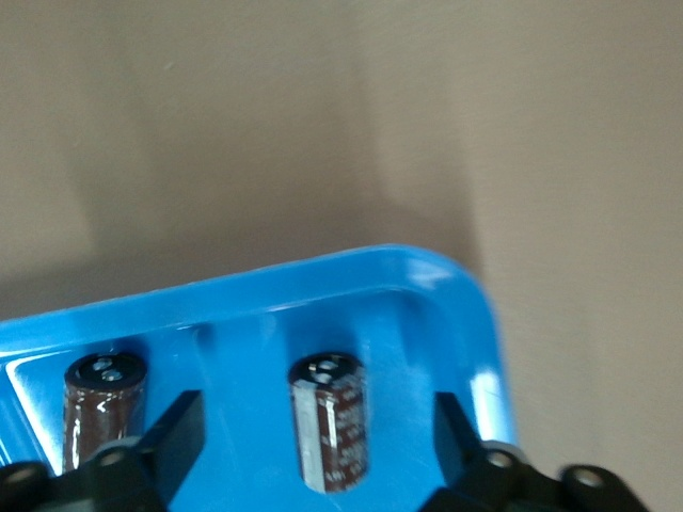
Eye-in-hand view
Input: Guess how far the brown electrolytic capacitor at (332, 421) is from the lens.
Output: 15.8 cm.
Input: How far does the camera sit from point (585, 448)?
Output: 17.8 cm.
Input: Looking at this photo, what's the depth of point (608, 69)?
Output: 14.0 cm.
